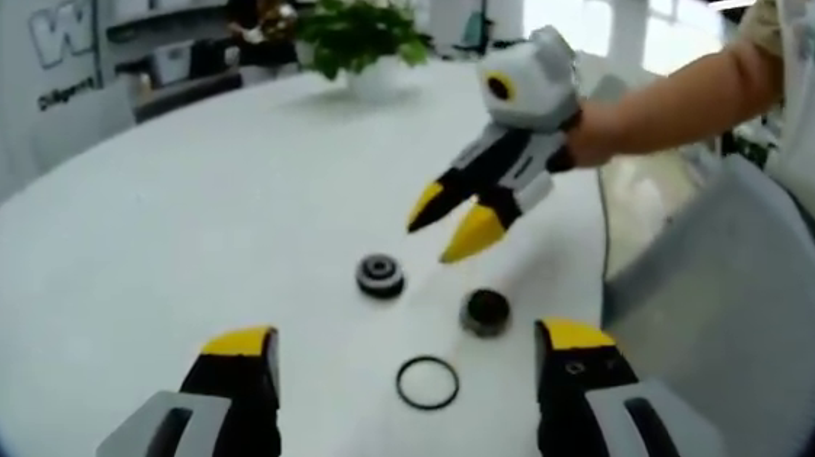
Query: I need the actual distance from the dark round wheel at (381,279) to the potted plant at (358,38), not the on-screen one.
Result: roughly 63.5 cm
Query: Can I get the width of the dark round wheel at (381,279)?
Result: roughly 4.0 cm
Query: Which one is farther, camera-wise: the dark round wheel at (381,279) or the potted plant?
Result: the potted plant
